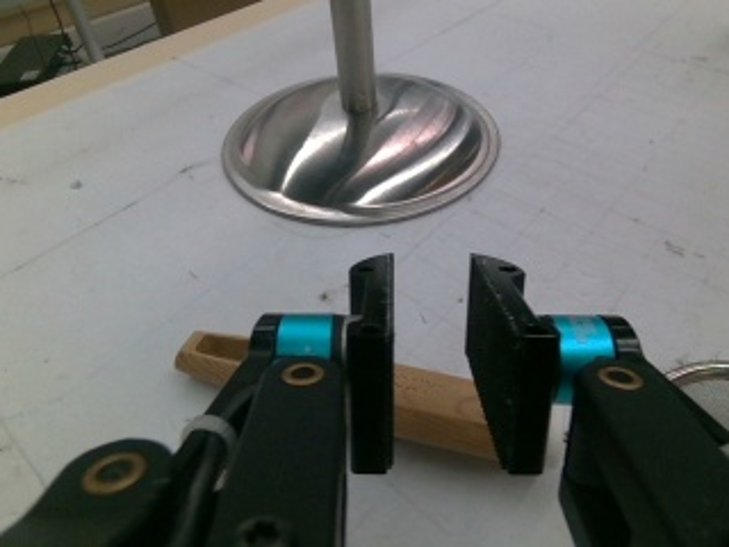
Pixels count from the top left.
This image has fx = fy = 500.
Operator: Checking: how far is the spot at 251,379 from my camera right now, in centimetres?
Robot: approx. 7.7 cm
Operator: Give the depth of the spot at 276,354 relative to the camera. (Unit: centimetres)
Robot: approx. 8.1 cm
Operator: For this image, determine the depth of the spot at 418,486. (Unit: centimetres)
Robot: approx. 14.4 cm
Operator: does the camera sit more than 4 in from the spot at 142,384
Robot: yes
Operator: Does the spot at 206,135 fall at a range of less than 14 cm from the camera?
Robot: no
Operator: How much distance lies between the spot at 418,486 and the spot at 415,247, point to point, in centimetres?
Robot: approx. 10.2 cm
